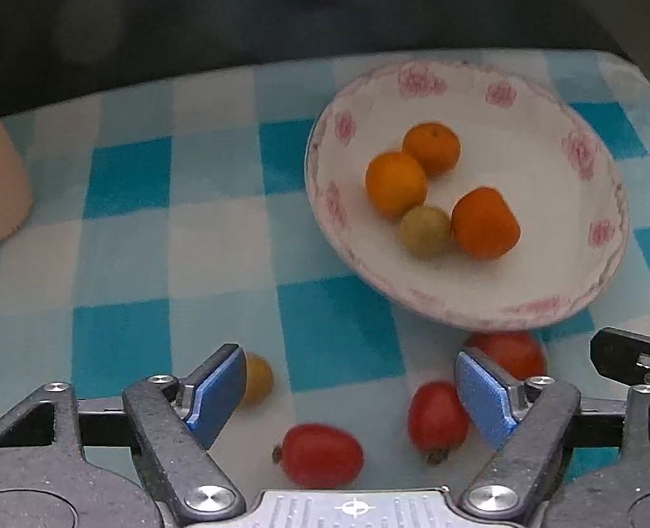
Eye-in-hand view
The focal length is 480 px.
[request] The spot at 308,377 closer than the checked cloth at 131,223? True or false?
[reply] True.
[request] in the picture how much farther away the spot at 641,190 is than the spot at 162,355
Use millimetres. Leave out the unit.
[reply] 54
[request] Depth to the spot at 447,157, please. Use millimetres. Leave out the unit.
[reply] 258
[request] Depth of the spot at 14,42 from the viewer in millimetres? Leave out the unit.
[reply] 248
[request] what is distance of the spot at 533,456 to the camera
Use millimetres. Leave out the unit.
[reply] 66
